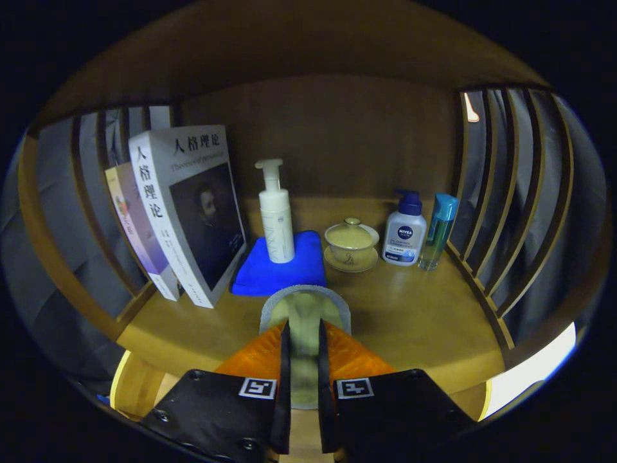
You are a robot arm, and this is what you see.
Given the point at x=417, y=322 and the blue cloth at pixel x=277, y=270, return the one closer to the camera.
Options: the blue cloth at pixel x=277, y=270 | the point at x=417, y=322
the point at x=417, y=322
What's the distance from my viewpoint to the point at x=254, y=237?
Options: 200 millimeters | 417 millimeters | 869 millimeters | 1814 millimeters
417 millimeters
Please estimate how far the point at x=358, y=282 lies from the white pump bottle at pixel x=276, y=222.
Options: 85 millimeters | 47 millimeters | 154 millimeters
154 millimeters
Give the depth of the white pump bottle at pixel x=276, y=222 relative to the camera.
Options: 292 millimeters | 205 millimeters
292 millimeters
Estimate how far from the lens the point at x=277, y=257 is.
Options: 563 millimeters | 317 millimeters
317 millimeters
